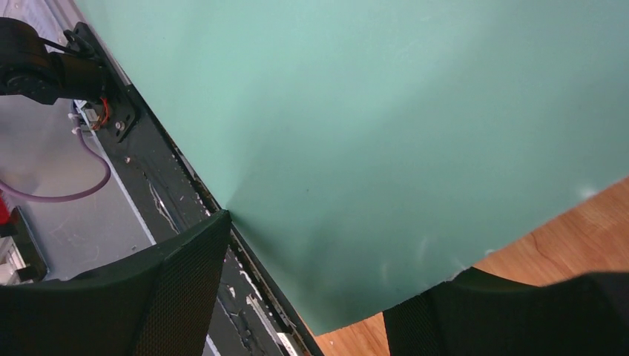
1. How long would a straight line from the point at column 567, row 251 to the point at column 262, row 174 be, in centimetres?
That's roughly 26 centimetres.
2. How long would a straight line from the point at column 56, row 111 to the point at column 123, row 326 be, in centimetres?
That's roughly 67 centimetres.
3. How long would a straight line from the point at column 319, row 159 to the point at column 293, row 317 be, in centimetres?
That's roughly 34 centimetres.
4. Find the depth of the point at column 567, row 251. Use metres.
Its depth is about 0.25 metres.
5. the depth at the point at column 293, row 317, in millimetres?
About 385 millimetres from the camera.
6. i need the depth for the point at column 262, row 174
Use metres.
Depth: 0.12 metres.
